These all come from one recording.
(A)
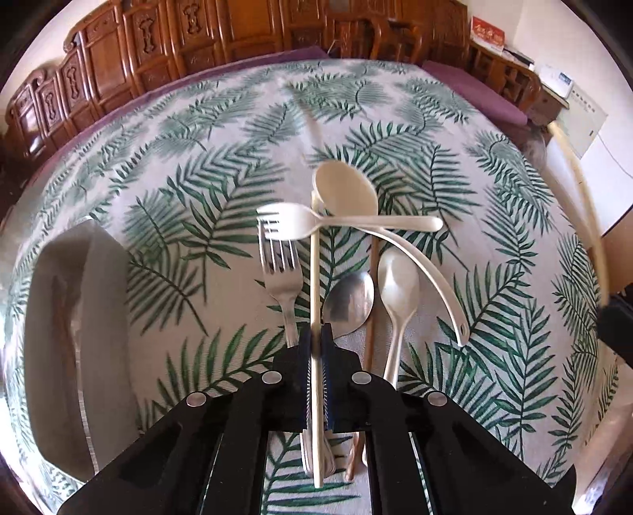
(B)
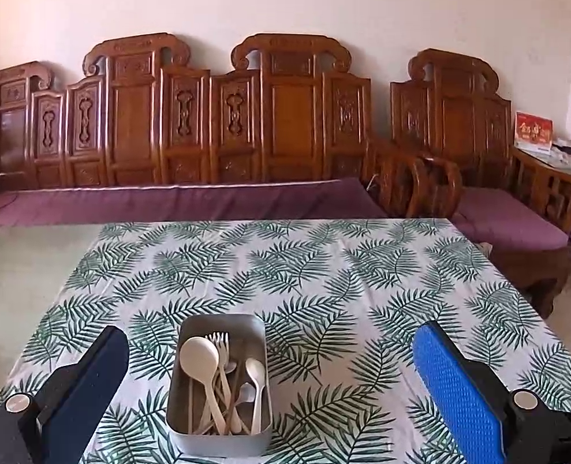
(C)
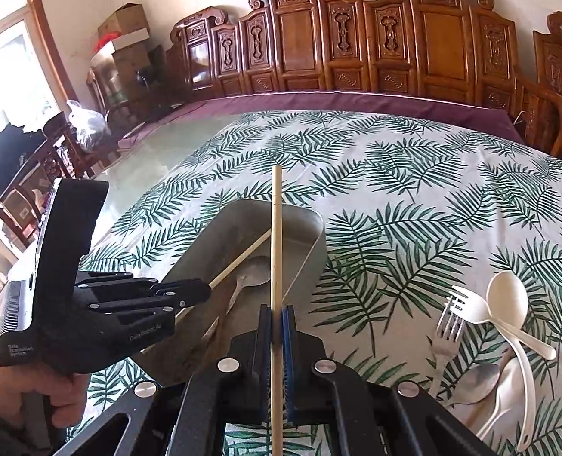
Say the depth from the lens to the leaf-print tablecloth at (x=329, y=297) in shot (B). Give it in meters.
approx. 0.646 m

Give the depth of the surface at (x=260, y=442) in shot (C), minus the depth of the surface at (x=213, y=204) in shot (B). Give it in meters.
-1.131 m

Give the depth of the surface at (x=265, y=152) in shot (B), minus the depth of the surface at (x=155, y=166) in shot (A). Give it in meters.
1.262 m

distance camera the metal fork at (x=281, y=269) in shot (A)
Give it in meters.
approx. 0.169 m

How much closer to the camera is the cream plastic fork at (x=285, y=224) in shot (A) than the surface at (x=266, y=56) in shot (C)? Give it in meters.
1.063 m

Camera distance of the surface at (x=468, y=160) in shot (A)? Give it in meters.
approx. 0.236 m

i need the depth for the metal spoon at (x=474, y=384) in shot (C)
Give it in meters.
approx. 0.148 m

